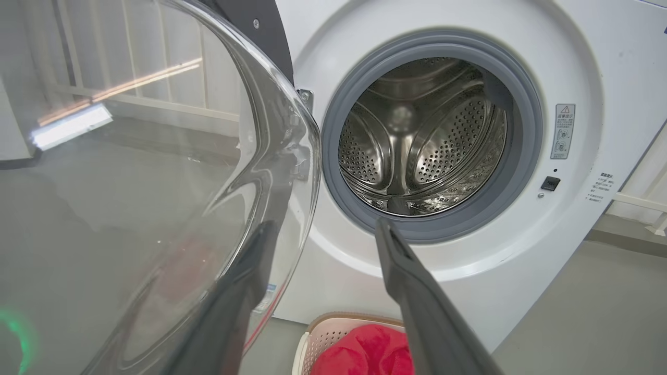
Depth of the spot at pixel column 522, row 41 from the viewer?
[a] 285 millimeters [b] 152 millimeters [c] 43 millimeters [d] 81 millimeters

a

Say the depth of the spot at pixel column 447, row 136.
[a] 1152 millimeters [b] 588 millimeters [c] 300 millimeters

b

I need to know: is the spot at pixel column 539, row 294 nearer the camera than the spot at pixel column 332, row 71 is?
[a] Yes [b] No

b

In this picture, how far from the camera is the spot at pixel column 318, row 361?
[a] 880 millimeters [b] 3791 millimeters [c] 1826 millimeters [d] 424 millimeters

d

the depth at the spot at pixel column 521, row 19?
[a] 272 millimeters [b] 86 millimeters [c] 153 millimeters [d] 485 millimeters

a

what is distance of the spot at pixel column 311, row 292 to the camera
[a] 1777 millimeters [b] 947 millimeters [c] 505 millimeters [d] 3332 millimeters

c

